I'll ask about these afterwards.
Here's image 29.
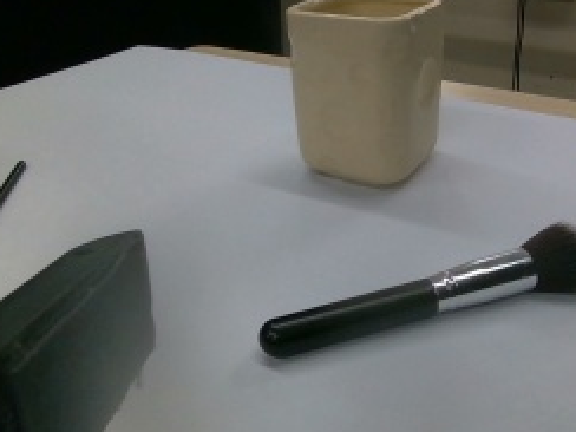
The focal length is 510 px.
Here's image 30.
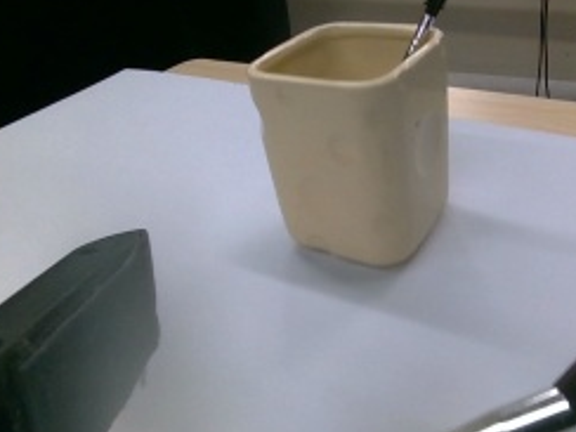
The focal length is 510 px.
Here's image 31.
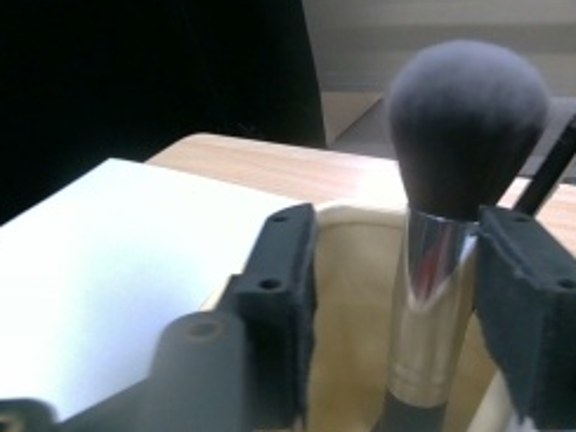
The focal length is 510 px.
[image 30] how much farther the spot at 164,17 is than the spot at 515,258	1.122m
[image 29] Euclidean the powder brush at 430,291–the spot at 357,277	0.046m
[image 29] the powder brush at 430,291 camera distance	0.225m
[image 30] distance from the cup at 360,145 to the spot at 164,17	1.302m
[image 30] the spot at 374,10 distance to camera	1.533m
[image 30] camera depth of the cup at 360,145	0.227m
